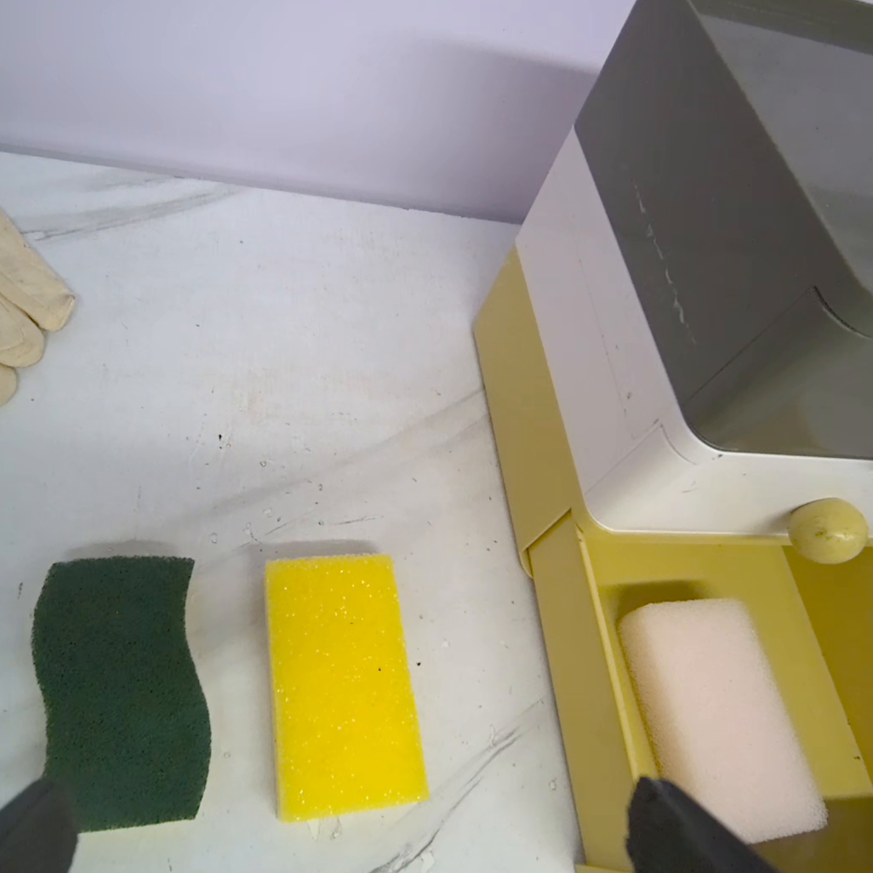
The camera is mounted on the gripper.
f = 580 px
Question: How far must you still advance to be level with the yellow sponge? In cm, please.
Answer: 14.0 cm

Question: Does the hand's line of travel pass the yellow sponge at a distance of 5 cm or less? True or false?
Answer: false

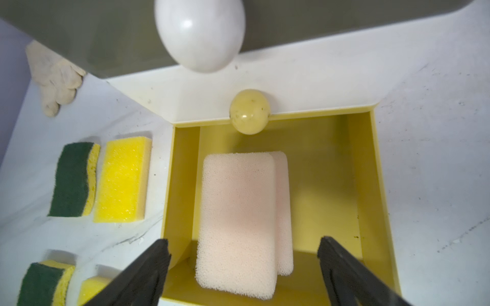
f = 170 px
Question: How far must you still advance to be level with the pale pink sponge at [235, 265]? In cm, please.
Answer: 3.0 cm

